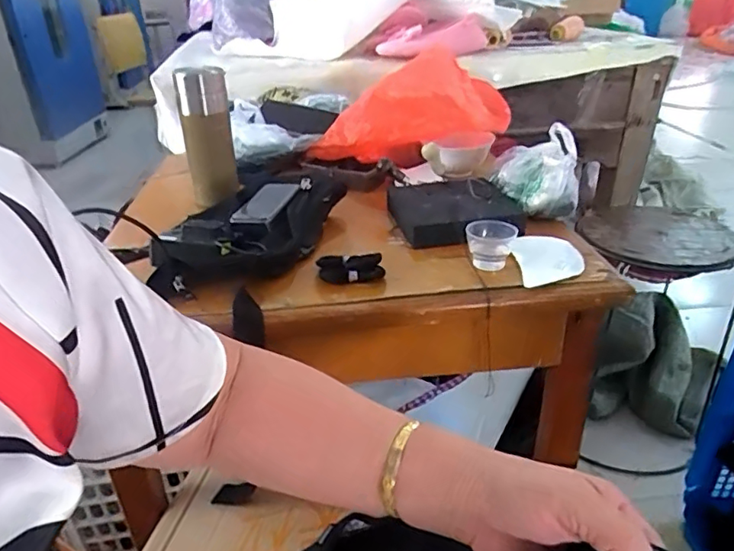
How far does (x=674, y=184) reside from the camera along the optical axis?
191.9 cm

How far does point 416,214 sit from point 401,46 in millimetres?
548

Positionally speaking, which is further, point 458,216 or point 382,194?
point 382,194

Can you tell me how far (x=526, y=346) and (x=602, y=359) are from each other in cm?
67.2

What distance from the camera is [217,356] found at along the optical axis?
363mm

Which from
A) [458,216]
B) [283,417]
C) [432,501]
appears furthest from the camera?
[458,216]

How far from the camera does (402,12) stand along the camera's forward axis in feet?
3.584

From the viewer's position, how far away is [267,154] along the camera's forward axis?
93.9 cm

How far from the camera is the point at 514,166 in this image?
0.716 metres

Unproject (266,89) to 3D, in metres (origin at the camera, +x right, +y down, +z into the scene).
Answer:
(-0.193, -0.358, 1.066)

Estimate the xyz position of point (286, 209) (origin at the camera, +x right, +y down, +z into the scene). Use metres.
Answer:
(-0.096, -0.079, 0.660)

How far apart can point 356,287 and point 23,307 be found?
1.341ft

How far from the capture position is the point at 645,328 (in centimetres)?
117.9

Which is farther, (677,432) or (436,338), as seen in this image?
(677,432)

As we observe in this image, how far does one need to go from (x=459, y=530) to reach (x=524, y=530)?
0.154 ft

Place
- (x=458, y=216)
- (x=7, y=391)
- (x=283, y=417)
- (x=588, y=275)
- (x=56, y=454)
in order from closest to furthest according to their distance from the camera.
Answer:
(x=7, y=391)
(x=56, y=454)
(x=283, y=417)
(x=588, y=275)
(x=458, y=216)

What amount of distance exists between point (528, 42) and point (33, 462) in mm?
1245

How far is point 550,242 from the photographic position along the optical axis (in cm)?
65.2

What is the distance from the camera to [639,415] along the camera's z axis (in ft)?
3.784

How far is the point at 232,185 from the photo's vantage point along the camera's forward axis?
808 millimetres

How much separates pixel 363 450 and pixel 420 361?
0.943 feet

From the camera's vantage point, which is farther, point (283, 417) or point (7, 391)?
point (283, 417)

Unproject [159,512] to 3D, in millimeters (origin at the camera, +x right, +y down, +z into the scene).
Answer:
(-270, 308, 718)
